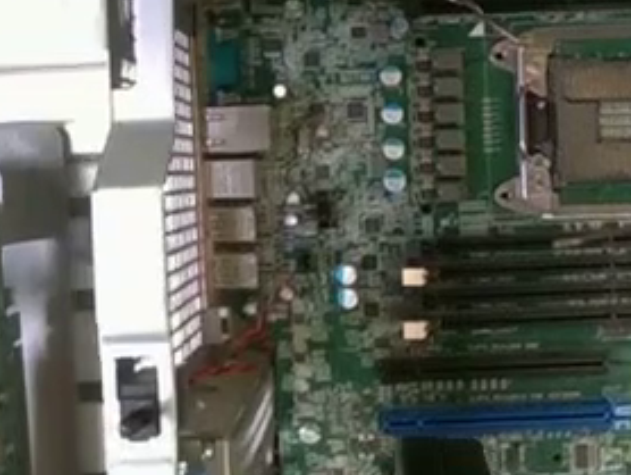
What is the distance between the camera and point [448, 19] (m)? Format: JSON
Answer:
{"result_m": 0.351}
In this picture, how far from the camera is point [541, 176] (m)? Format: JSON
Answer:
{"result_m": 0.347}
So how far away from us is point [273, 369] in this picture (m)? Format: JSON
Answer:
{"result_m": 0.365}
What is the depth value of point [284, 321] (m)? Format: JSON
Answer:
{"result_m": 0.365}
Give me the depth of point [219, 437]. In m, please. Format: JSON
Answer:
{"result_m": 0.258}
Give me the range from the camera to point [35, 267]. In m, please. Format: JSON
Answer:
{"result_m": 0.387}
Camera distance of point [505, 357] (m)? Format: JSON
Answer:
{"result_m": 0.358}
